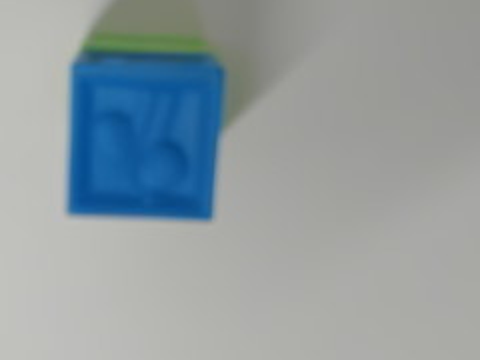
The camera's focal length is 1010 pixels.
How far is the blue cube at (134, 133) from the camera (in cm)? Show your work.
True size ≈ 5.2 cm
Edge pixels: (72, 131), (217, 137)
Size in pixels = sqrt((217 - 72)^2 + (137 - 131)^2) = 145 px
Distance from the camera = focal length * true size / size in pixels = 1010 * 5.2 / 145 = 36.2 cm
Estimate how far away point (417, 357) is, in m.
0.491
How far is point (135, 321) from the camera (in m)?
0.488
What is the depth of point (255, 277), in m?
0.480
